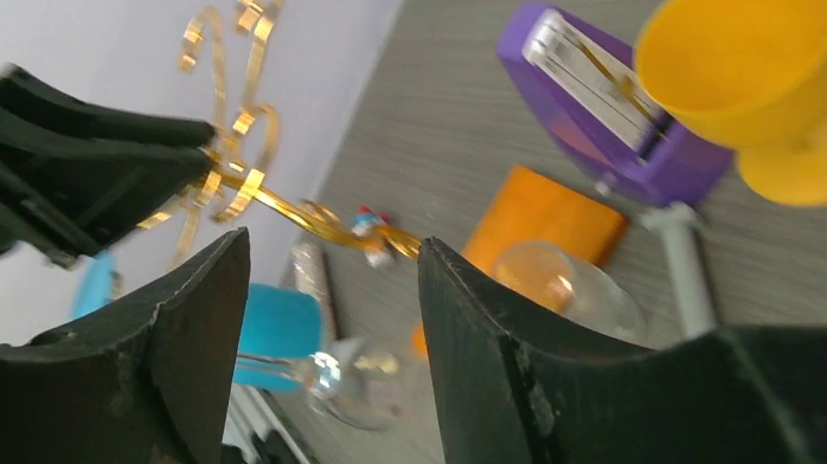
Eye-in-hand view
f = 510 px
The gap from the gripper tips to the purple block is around thirty-three centimetres.
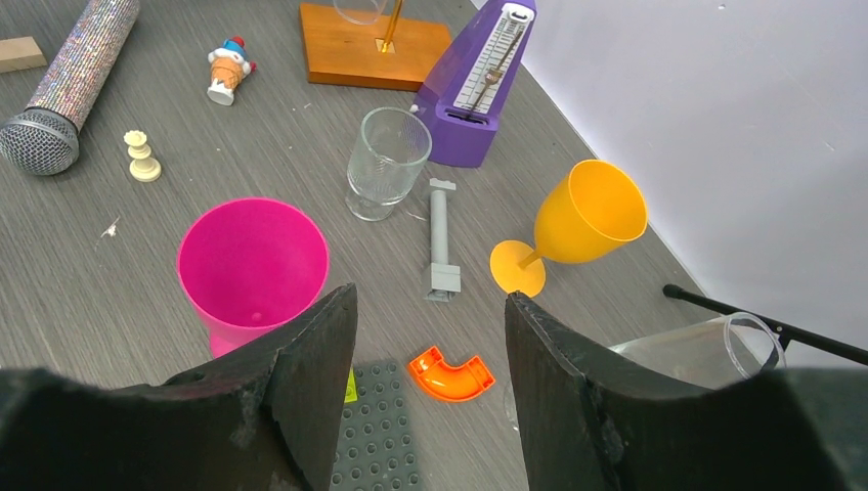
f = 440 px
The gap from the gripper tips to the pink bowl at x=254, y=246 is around twenty centimetres.
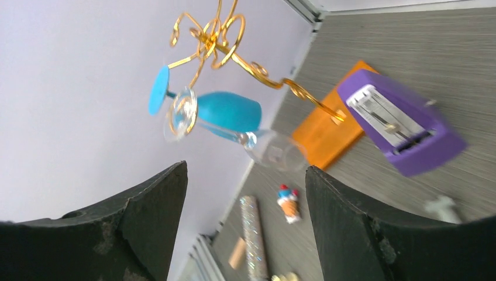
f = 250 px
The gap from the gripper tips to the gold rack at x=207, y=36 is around twenty-four centimetres.
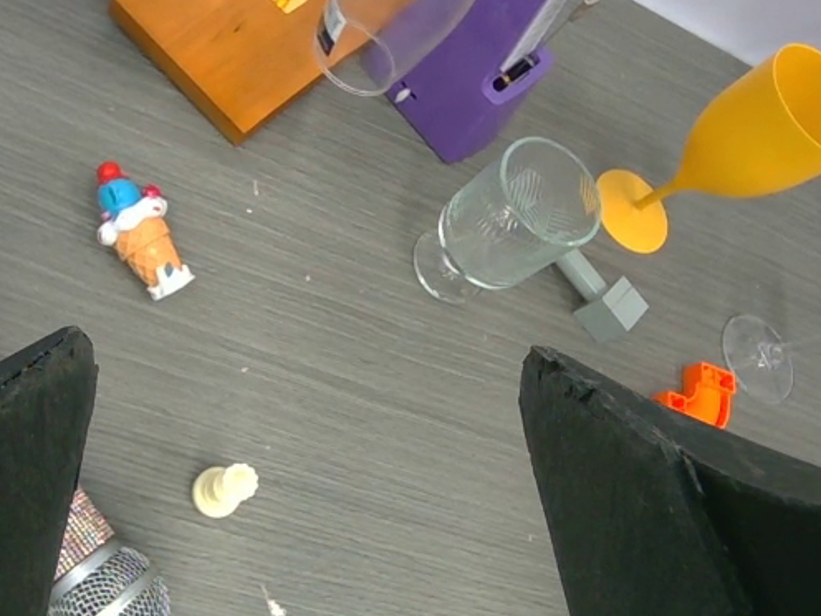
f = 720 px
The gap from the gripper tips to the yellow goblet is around forty-one centimetres.
